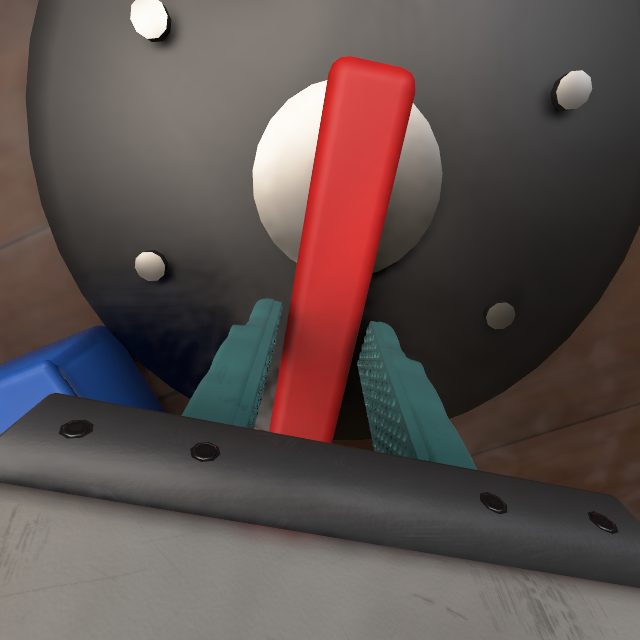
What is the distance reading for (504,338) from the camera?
23.0cm

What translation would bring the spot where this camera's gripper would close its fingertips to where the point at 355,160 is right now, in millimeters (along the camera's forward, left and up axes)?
(-35, -13, 67)

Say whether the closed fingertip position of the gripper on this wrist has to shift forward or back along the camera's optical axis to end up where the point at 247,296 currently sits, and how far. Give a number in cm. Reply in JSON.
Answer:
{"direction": "forward", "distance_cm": 3.5}

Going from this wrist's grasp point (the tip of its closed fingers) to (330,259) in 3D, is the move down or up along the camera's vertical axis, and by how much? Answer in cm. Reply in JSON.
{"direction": "up", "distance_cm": 3.2}

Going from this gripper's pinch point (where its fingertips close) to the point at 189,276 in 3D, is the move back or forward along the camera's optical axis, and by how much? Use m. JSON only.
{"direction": "forward", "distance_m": 0.031}

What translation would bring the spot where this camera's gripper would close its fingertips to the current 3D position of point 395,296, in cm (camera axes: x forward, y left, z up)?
(3.5, -4.1, 2.0)

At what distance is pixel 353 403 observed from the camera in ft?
0.804

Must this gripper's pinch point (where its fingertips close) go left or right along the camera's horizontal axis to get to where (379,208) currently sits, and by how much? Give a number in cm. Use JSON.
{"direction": "right", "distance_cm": 2.3}

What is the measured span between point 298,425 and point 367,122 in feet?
0.444

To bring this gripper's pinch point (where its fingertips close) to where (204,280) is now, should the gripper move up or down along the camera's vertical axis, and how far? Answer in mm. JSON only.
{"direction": "up", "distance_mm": 28}

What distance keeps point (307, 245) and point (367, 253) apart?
0.025 m

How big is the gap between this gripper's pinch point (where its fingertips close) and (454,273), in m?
0.085

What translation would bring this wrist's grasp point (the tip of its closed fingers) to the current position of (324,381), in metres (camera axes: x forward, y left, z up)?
(-0.001, -0.002, -0.022)

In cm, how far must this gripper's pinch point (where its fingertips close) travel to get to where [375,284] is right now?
5.1

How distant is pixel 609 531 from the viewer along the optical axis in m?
0.069

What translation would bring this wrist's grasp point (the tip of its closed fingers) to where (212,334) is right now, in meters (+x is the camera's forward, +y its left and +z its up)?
(0.043, 0.062, -0.002)

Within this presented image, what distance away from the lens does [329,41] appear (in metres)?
0.178

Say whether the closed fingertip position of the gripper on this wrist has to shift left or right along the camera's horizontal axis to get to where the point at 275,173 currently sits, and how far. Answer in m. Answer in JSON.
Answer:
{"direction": "left", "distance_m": 0.021}

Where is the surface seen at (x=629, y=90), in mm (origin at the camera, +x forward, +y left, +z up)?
(186, -144, 107)
